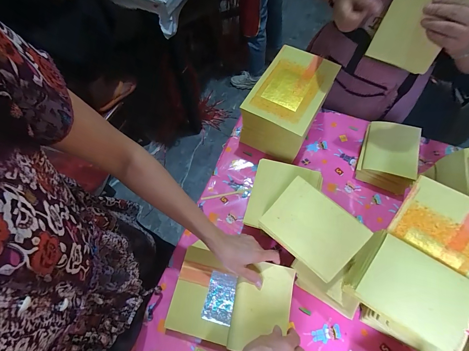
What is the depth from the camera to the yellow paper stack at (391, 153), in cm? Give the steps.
Edges: (401, 124), (382, 189)
Real size parallel to the image plane ~ 17.3 cm
Size in the image = sqrt((401 - 382)**2 + (189 - 124)**2) = 68 px
Focal length ~ 250 px
Distance = focal length * real size / size in the image = 250 * 17.3 / 68 = 63.6 cm
